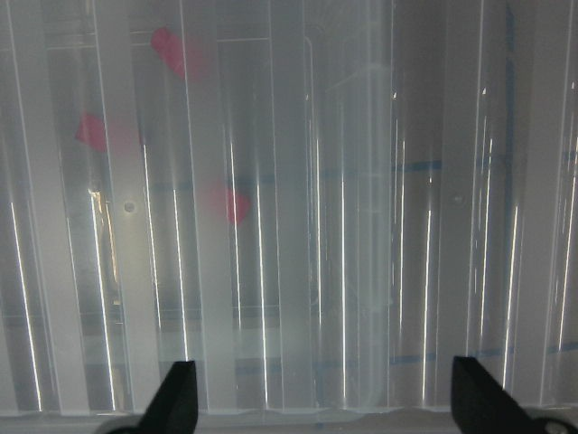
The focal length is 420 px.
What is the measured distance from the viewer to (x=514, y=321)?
0.517 meters

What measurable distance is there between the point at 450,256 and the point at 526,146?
15.3cm

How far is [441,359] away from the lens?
0.525m

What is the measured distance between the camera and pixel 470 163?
1.588 feet

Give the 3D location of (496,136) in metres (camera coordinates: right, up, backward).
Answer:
(0.232, 0.090, -0.479)

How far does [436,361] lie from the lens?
0.525 meters

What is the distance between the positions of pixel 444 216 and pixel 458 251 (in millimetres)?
47

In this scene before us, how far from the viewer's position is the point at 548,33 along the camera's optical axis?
18.11 inches

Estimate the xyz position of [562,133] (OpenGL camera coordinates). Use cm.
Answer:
(30.8, 9.3, -47.9)

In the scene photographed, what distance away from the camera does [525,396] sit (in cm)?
53.5

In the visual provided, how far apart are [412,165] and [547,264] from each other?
208 millimetres

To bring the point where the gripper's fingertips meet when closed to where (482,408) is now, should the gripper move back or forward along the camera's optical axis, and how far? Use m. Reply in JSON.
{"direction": "back", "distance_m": 0.038}

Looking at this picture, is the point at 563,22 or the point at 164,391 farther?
the point at 563,22

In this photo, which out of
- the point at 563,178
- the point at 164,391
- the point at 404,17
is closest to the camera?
the point at 164,391

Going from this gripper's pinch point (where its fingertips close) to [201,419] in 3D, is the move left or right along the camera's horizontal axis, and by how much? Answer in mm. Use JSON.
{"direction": "left", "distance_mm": 128}

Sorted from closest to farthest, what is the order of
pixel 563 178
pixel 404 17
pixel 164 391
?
pixel 164 391
pixel 404 17
pixel 563 178

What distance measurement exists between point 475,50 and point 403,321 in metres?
0.326

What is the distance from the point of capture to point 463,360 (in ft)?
0.457

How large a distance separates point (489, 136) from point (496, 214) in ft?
0.301

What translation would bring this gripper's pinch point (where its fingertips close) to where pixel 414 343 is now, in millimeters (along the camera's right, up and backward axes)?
(140, -101, -361)

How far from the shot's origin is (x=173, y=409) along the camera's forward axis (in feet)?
0.386

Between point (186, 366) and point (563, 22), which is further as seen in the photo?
point (563, 22)

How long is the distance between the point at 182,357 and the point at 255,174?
24.1cm

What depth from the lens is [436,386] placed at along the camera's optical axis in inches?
20.92

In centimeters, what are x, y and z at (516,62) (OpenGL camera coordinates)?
(24.8, 16.9, -46.5)

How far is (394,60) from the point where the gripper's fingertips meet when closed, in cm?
39.6

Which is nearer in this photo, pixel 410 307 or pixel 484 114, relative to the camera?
pixel 484 114
